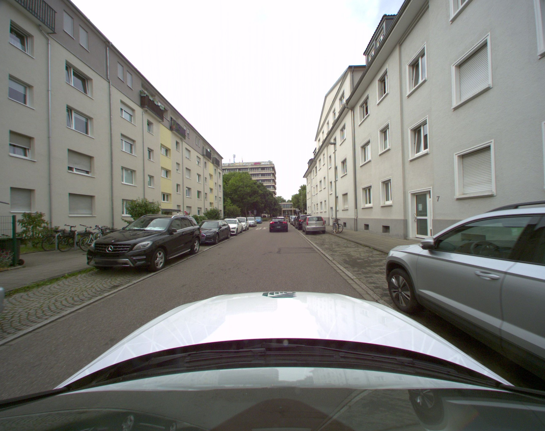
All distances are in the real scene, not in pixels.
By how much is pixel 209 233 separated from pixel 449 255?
448 inches

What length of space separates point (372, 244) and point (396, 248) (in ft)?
21.5

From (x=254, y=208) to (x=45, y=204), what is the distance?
59.8 meters

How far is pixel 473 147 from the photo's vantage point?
256 inches

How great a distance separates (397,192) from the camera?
10744 mm

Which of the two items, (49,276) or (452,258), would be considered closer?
(452,258)

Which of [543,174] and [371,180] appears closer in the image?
[543,174]

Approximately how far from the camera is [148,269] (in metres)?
6.32

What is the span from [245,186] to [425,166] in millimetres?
56277

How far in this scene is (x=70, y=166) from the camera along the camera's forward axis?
1310cm

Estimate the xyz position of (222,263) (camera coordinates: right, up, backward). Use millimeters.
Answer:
(-1823, -1652, -6929)

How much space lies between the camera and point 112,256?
5733 mm

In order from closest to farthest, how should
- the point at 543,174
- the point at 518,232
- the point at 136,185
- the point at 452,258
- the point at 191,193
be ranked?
the point at 518,232
the point at 452,258
the point at 543,174
the point at 136,185
the point at 191,193

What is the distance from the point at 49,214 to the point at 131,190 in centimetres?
679

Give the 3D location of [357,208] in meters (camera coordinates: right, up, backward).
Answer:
(6.37, 0.45, -16.07)

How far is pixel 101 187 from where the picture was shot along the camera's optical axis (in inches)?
594

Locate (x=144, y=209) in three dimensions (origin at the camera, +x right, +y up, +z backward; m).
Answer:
(-9.71, 0.36, -15.07)

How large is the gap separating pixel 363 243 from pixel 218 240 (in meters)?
8.47

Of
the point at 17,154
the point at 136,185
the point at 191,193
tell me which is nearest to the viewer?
the point at 17,154

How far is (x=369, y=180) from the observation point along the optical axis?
45.9 ft

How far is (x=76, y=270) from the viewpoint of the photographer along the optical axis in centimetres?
605

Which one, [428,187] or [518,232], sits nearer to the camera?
[518,232]

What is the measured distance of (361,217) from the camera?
50.9 feet
